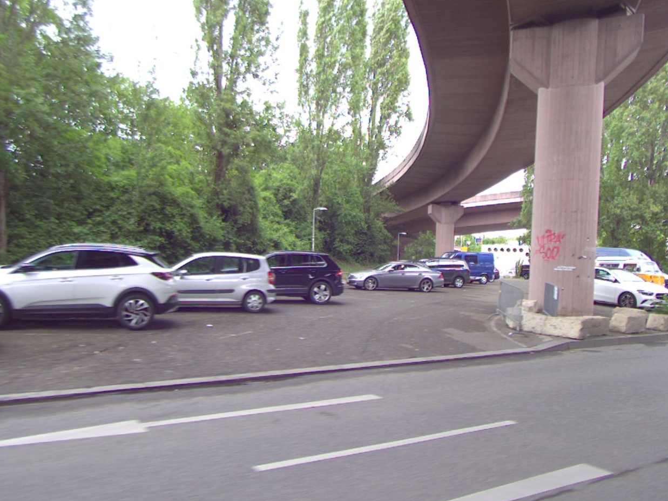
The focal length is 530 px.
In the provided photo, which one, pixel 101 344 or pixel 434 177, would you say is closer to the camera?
pixel 101 344

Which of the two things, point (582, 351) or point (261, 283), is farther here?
point (261, 283)

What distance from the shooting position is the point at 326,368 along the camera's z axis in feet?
27.6

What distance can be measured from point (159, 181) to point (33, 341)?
1568 cm

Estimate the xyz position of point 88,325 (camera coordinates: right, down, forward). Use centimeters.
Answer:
(-489, 143, 1027)

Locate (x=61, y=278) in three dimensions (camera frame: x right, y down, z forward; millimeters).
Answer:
(-5253, 509, 9967)

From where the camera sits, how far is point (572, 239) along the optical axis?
696 inches

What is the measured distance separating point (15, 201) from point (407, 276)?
17218 mm

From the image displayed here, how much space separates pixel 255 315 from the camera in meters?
12.6

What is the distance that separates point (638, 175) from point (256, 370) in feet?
160

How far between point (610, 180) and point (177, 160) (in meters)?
39.0

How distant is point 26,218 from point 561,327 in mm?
18594

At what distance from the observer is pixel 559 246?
17737mm

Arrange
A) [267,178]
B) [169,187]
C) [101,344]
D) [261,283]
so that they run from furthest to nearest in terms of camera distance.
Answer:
[267,178], [169,187], [261,283], [101,344]

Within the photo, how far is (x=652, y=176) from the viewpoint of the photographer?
1882 inches

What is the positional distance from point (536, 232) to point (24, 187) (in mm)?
19808

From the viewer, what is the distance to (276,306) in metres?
14.7

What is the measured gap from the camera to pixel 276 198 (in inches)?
1509

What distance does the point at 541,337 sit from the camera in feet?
40.1

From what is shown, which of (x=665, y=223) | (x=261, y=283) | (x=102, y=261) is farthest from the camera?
(x=665, y=223)

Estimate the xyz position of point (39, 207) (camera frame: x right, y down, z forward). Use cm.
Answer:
(-1169, -163, 2063)

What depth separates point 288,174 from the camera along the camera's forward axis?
4234cm

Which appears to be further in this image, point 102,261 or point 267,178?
point 267,178
